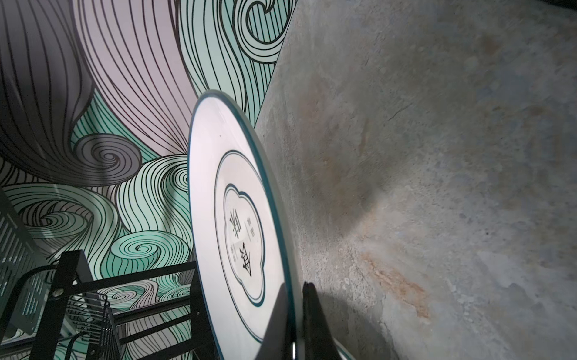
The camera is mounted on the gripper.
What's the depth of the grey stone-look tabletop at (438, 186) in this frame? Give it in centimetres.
13.0 centimetres from the camera.
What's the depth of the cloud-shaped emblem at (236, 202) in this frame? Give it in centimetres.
15.4 centimetres from the camera.
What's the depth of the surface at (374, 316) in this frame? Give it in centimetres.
16.2 centimetres from the camera.
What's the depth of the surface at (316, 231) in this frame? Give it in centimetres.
22.3 centimetres from the camera.
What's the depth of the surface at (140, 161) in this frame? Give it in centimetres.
41.0 centimetres from the camera.
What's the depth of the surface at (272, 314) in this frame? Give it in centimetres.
7.7 centimetres from the camera.
